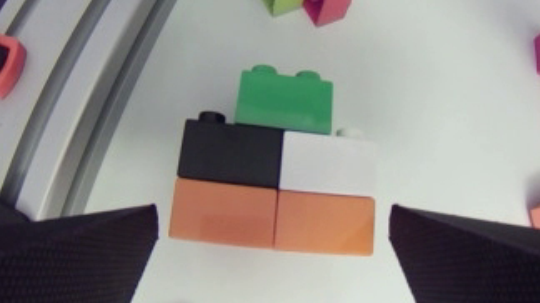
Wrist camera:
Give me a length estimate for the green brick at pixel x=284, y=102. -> 31 mm.
